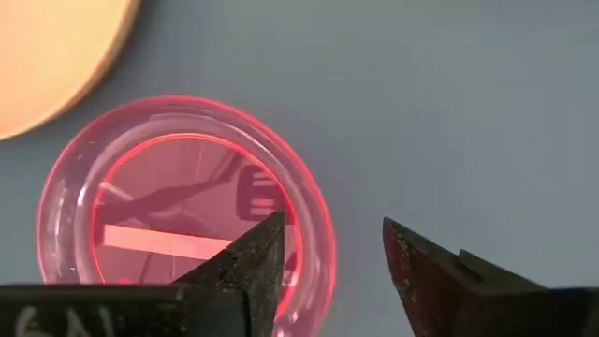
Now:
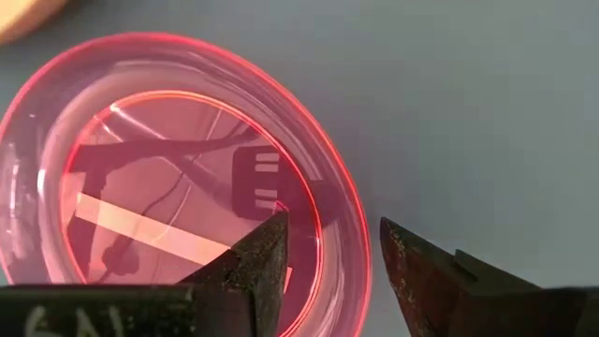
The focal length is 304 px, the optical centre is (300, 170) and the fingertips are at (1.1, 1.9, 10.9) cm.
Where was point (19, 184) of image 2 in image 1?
[63, 214]
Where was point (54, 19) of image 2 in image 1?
[87, 96]
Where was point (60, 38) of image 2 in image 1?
[93, 109]
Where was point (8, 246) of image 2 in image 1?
[53, 267]
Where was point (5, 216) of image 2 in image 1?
[51, 241]
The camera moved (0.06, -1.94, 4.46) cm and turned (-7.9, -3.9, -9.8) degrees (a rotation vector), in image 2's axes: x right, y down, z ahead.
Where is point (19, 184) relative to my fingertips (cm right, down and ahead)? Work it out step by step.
In image 1: (63, 214)
Lens distortion: small
Corrected for the turn = (63, 214) rotated by (7.9, 3.9, 9.8) degrees = (95, 134)
Shift in x = 95 - 19 = 76 px
Pixels from centre = 95 - 300 = -205 px
Depth = (focal length × move right - pixels from centre × move ahead) / shift = (304 × 0.06 - (-205) × 4.46) / 76 = (18.24 - (-914.3)) / 76 = 932.54 / 76 = 12.3 cm
Right of the camera = (x - centre x) × depth / focal length = (19 - 300) × 12.3 / 304 = -11.4 cm
Down from the camera = (y - centre y) × depth / focal length = (184 - 170) × 12.3 / 304 = 0.6 cm
Offset = (right, down, depth) - fingertips = (-11.4, 0.6, 12.3) - (1.1, 1.9, 10.9) = (-12.5, -1.3, 1.4) cm
Between the fingers? no
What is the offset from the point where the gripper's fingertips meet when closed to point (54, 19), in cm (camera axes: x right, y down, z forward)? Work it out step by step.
In image 1: (87, 96)
Lens distortion: small
Corrected for the turn = (87, 96) rotated by (7.9, 3.9, 9.8) degrees = (126, 20)
Shift in x = 126 - 54 = 72 px
Pixels from centre = 126 - 300 = -174 px
Depth = (focal length × move right - pixels from centre × move ahead) / shift = (304 × 0.06 - (-174) × 4.46) / 72 = (18.24 - (-776.04)) / 72 = 794.28 / 72 = 11.0 cm
Right of the camera = (x - centre x) × depth / focal length = (54 - 300) × 11.0 / 304 = -8.9 cm
Down from the camera = (y - centre y) × depth / focal length = (19 - 170) × 11.0 / 304 = -5.5 cm
Offset = (right, down, depth) - fingertips = (-8.9, -5.5, 11.0) - (1.1, 1.9, 10.9) = (-10.0, -7.4, 0.1) cm
Between the fingers? no
